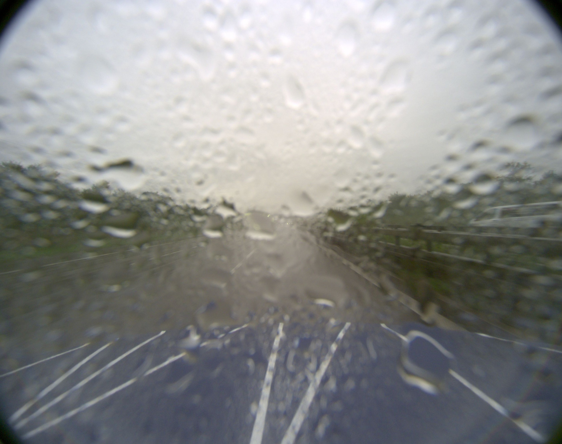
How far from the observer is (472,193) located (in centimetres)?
3100

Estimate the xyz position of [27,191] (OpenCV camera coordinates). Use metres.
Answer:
(-20.23, -2.62, 15.70)

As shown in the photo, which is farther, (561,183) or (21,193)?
(561,183)

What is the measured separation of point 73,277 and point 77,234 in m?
15.8

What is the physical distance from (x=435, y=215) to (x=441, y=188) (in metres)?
5.62

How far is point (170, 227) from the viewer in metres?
31.0

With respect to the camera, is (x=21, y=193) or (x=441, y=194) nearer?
(x=21, y=193)

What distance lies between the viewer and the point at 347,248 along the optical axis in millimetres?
10047

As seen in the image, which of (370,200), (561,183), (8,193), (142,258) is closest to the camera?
(142,258)

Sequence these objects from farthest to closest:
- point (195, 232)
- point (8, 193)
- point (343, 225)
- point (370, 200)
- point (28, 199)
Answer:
point (370, 200)
point (195, 232)
point (28, 199)
point (8, 193)
point (343, 225)

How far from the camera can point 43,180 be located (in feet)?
58.2

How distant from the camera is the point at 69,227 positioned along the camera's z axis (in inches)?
699

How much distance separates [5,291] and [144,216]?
92.1 ft

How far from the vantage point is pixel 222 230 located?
4344 cm

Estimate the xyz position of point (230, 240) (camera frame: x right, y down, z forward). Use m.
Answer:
(-4.91, 1.51, 18.70)

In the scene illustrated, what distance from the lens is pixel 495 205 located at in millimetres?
26374

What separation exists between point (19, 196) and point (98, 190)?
5713 mm

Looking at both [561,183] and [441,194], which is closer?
[561,183]

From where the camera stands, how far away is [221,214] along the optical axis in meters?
61.7

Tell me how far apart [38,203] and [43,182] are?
1.87 metres

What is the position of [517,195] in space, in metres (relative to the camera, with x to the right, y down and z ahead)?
(29.90, -3.63, 25.06)

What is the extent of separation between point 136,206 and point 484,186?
49857 mm

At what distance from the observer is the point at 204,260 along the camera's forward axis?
9.04 m
